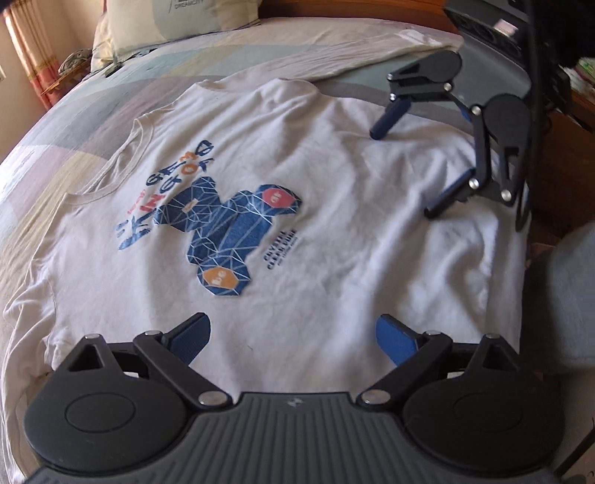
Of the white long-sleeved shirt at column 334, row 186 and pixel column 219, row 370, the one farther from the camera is the white long-sleeved shirt at column 334, row 186.
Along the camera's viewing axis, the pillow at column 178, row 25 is 0.613 m out.
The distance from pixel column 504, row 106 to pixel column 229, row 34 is 0.760 m.
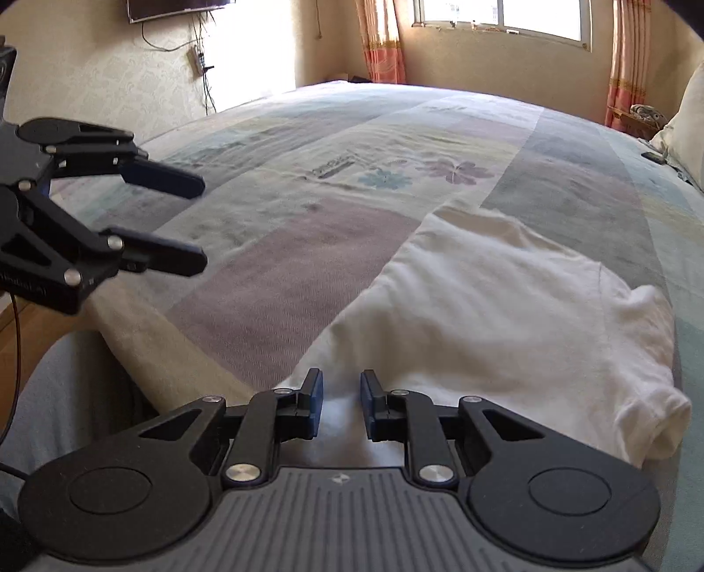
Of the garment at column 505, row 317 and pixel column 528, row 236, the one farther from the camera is pixel column 528, row 236.
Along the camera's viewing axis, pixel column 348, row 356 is 0.176 m out.
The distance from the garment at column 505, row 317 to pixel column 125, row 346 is 0.294 m.
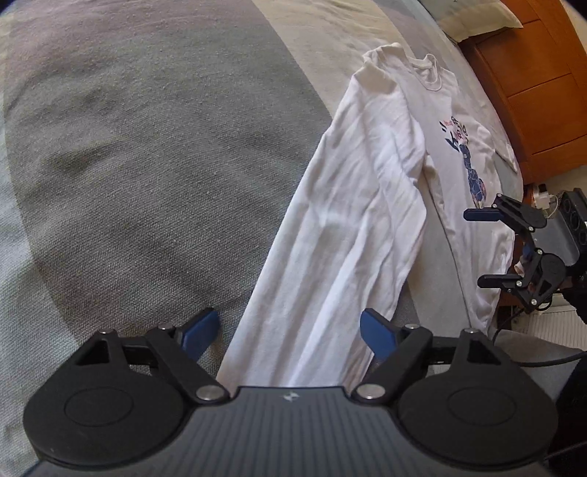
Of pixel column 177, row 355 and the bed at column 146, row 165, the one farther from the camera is the bed at column 146, row 165.
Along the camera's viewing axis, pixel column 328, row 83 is 0.231 m out.
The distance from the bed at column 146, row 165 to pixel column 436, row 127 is 0.406 m.
